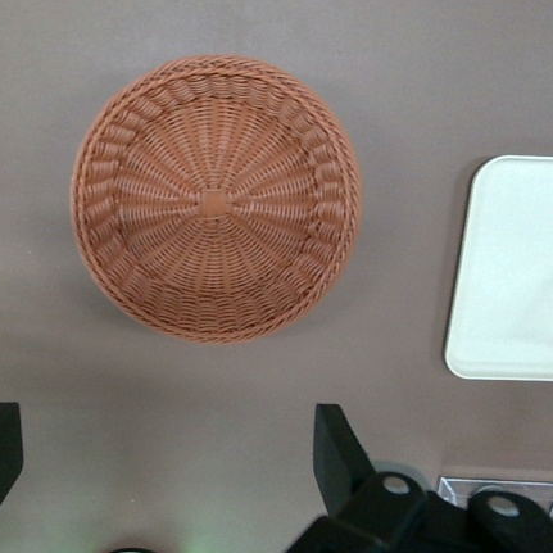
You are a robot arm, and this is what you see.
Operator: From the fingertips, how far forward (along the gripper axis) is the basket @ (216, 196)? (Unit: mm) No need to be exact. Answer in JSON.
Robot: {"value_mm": 389}
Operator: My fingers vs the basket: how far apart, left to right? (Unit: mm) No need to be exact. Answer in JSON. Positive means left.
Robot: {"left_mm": -22}
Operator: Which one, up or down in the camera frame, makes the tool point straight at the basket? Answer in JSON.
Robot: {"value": "up"}
